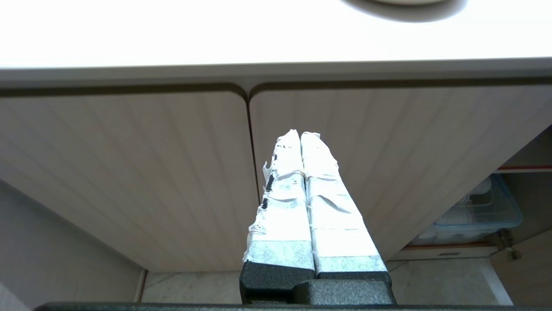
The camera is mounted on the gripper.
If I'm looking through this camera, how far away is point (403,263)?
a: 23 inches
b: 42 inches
b: 42 inches
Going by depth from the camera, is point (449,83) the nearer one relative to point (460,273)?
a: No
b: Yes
b: Yes
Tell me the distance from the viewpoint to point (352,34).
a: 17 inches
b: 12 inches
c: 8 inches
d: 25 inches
b: 12 inches
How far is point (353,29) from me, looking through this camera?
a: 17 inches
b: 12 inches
b: 12 inches
